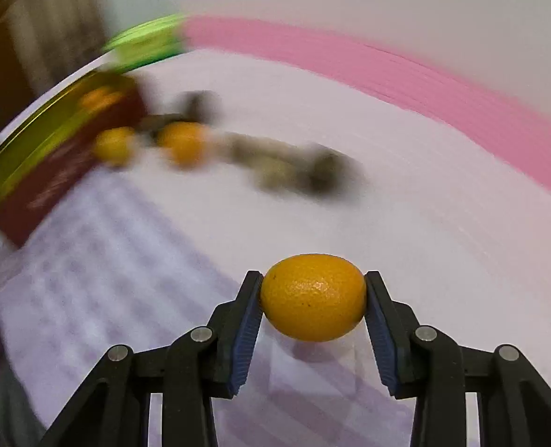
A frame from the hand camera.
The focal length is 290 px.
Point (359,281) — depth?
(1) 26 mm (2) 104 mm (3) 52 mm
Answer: (2) 104 mm
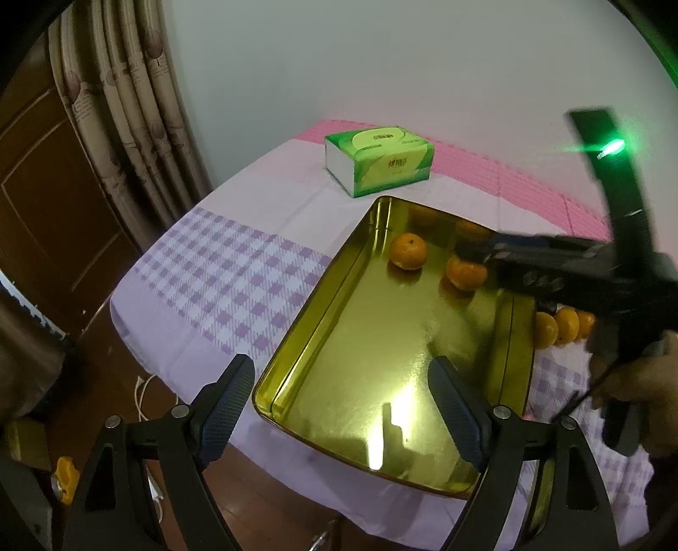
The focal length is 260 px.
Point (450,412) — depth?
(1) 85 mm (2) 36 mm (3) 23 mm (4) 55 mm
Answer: (1) 85 mm
